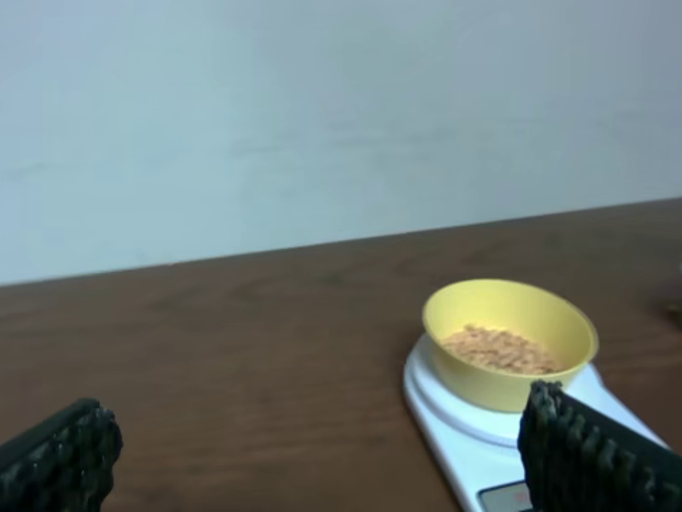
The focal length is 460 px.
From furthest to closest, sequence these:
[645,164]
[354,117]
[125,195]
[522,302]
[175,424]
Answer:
[645,164]
[354,117]
[125,195]
[522,302]
[175,424]

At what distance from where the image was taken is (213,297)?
52.4cm

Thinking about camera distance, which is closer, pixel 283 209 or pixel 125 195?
pixel 125 195

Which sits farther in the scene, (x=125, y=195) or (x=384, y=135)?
(x=384, y=135)

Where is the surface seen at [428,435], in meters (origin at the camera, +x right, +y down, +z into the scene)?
(0.062, 0.129, 0.332)

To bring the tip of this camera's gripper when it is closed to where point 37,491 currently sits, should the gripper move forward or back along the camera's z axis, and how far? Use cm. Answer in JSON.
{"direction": "back", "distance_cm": 2.4}

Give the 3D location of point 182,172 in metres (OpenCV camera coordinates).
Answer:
(-0.194, -0.101, 0.554)

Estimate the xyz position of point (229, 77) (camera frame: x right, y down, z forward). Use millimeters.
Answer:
(-130, -206, 528)

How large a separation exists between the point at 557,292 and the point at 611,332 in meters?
0.080

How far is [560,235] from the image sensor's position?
69.5cm

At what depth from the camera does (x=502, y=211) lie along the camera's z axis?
732 millimetres

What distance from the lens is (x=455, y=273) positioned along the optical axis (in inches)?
22.90

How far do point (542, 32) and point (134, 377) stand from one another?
649 millimetres

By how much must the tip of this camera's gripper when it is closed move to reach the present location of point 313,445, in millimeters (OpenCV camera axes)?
(-16, 107, 246)

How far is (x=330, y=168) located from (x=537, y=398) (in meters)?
0.544

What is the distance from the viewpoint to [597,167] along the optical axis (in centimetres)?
75.2

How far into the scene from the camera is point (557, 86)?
667mm

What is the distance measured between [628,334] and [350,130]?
0.388m

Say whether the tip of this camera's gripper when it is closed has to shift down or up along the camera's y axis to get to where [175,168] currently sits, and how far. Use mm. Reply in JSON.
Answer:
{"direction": "up", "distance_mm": 140}

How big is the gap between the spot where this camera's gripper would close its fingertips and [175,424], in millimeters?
305

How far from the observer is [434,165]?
0.659 meters

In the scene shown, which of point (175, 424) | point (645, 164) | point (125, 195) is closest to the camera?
point (175, 424)

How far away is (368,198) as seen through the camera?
649mm

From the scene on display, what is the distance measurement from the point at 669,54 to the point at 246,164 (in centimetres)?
64.8

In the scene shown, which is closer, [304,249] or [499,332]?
[499,332]

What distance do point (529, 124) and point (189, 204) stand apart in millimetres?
491

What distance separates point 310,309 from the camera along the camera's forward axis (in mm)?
506
